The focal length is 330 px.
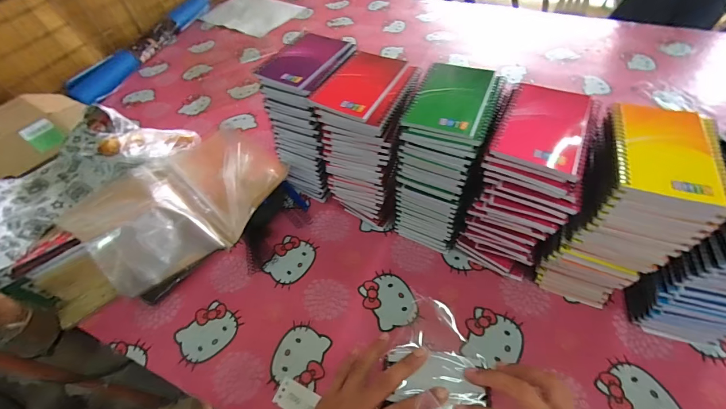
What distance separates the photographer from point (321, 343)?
458 millimetres

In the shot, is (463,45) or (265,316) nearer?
(265,316)

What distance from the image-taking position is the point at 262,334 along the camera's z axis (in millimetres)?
469

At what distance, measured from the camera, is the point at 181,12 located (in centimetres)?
108.4

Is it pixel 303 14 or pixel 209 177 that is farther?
pixel 303 14

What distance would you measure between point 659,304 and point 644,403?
0.383ft

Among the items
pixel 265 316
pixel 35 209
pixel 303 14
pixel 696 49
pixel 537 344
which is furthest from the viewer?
pixel 303 14

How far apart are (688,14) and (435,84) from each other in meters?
1.64

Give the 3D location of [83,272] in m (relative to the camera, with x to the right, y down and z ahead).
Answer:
(-0.405, 0.099, 0.480)

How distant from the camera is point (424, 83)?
0.43 metres

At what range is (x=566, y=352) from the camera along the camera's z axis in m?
0.43

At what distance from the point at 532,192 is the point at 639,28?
934 mm

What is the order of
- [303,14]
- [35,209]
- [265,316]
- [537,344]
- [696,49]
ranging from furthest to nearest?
[303,14] > [696,49] > [35,209] > [265,316] > [537,344]

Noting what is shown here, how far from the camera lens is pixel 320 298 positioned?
497 millimetres

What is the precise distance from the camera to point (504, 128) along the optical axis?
360 millimetres

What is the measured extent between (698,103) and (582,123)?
606mm

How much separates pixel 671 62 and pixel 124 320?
1.26m

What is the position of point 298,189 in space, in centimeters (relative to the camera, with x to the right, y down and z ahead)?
(-11.9, -2.7, 61.4)

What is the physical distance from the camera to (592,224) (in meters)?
0.36

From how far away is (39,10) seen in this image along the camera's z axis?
0.80 m

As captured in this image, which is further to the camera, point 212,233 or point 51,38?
point 51,38

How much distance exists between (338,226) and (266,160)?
209 mm

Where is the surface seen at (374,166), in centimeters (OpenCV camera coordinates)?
(1.6, -5.2, 46.1)
